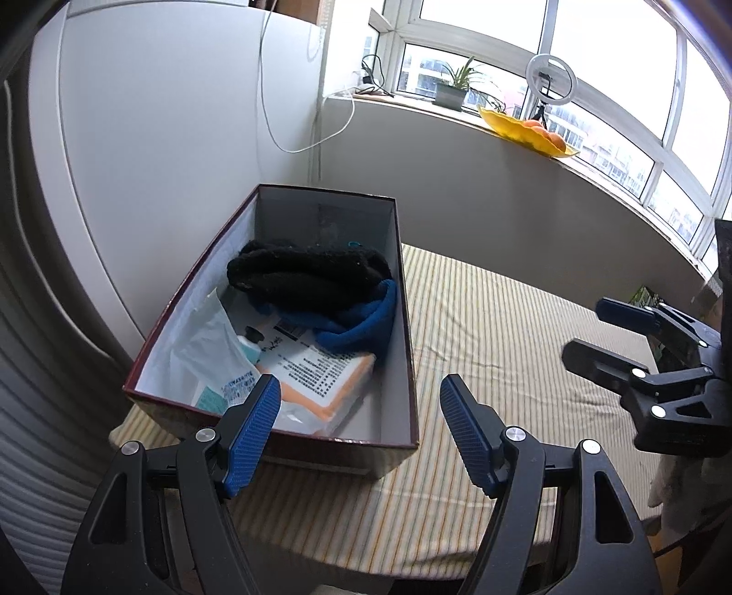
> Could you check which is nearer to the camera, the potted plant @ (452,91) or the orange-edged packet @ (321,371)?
orange-edged packet
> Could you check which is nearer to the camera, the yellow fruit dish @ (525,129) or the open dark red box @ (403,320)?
open dark red box
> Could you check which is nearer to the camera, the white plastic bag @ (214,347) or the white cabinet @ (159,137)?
white plastic bag
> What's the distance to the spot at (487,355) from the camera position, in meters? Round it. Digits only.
0.32
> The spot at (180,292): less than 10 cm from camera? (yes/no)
No.
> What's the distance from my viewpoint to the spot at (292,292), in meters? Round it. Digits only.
0.23
